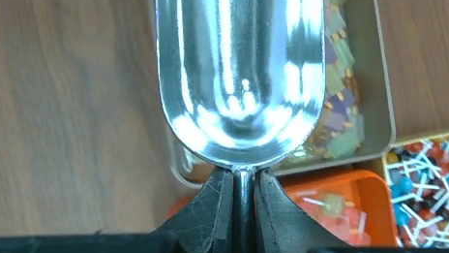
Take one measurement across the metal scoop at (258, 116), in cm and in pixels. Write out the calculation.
Physical size ≈ 5.0 cm
Edges: (168, 119), (318, 115)
Size in pixels = √((318 − 168)² + (119 − 115)²) = 150 px
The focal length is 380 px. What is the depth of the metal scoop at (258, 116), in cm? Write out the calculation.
Depth = focal length × physical size / size in pixels = 380 × 5.0 / 150 = 12.7 cm
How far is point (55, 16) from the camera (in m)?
0.317
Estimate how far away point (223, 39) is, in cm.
12.6
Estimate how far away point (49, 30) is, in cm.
31.5
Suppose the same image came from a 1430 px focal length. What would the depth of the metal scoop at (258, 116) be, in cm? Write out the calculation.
Depth = focal length × physical size / size in pixels = 1430 × 5.0 / 150 = 47.7 cm
